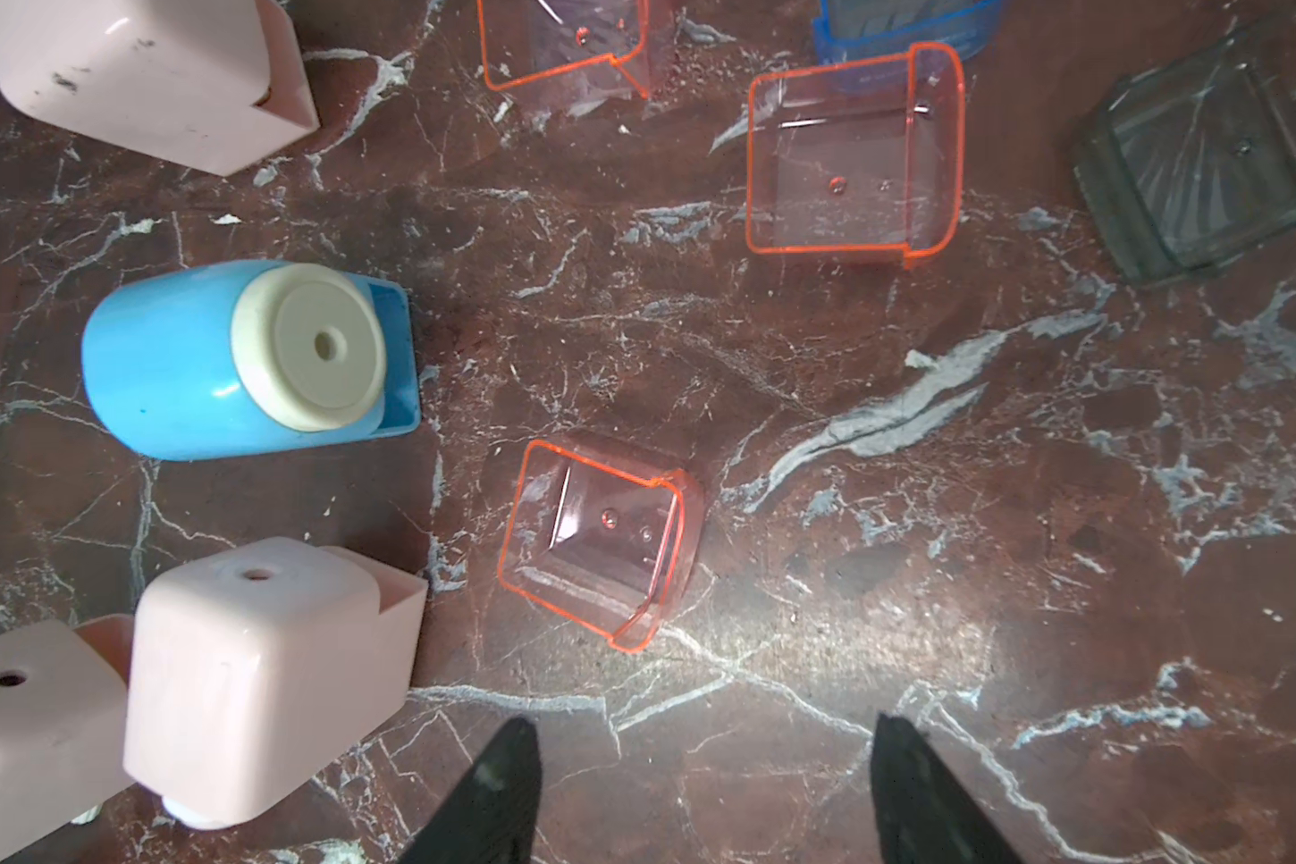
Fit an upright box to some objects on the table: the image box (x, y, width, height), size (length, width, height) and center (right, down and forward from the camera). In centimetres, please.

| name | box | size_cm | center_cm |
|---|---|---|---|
| clear orange plastic container | [746, 43, 219, 224] | [7.0, 5.9, 2.2] | [6.6, -8.5, 18.7] |
| clear orange plastic container | [498, 440, 207, 213] | [7.8, 7.4, 3.1] | [-2.1, 3.6, 22.3] |

